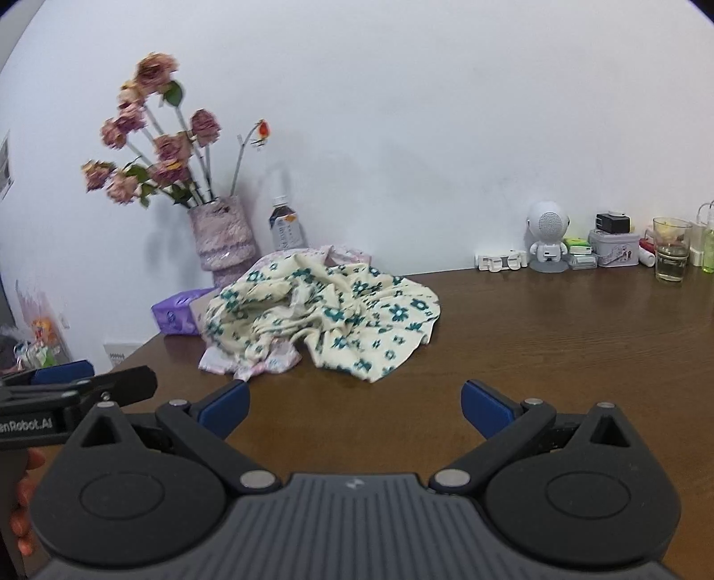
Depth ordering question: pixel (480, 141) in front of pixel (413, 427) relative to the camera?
no
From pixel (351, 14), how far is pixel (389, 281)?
58.7 centimeters
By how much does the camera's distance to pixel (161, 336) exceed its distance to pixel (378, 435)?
34.2 centimeters
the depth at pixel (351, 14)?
51.2 centimeters
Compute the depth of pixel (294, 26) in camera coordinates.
54.2 centimeters
